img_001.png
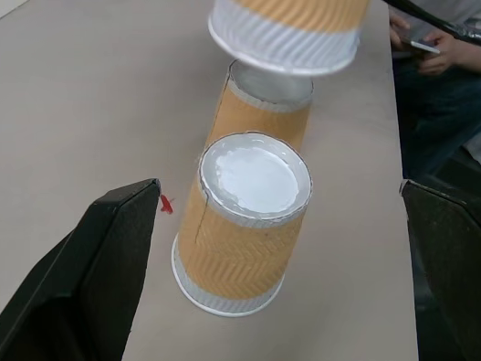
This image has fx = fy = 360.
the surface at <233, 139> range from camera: 17.1 cm
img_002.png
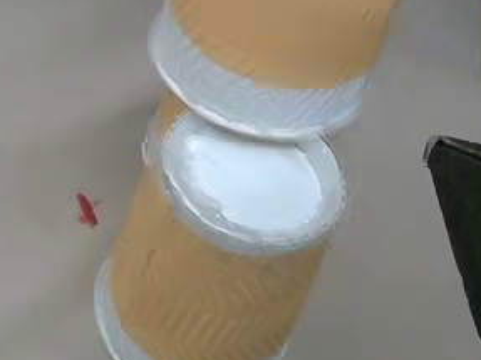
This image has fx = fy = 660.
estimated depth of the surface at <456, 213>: 10.0 cm
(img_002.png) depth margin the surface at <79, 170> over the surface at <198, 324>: 7.0 cm
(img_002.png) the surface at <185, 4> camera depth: 17.5 cm
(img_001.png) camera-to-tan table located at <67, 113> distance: 27.2 cm
